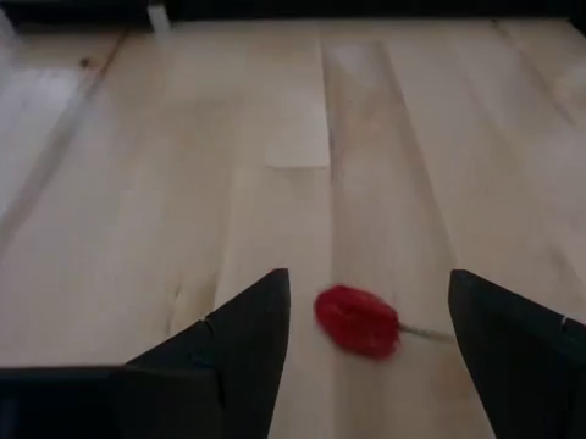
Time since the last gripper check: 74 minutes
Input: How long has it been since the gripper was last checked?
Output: 74 minutes
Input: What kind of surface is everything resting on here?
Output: A light wooden surface
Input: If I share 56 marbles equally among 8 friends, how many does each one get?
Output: Each friend gets 7 marbles.
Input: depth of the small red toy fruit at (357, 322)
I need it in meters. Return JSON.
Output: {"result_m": 0.14}
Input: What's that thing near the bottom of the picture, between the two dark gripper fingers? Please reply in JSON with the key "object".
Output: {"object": "a small red rounded item with a thin stem"}
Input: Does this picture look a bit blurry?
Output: Yes, the picture looks a bit blurry.
